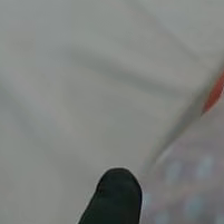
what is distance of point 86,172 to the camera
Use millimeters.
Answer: 399 mm
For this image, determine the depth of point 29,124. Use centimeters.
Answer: 43.8 cm
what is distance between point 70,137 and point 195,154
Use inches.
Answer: 7.1 in
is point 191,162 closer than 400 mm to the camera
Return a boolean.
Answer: true
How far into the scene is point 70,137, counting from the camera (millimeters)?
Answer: 422 mm
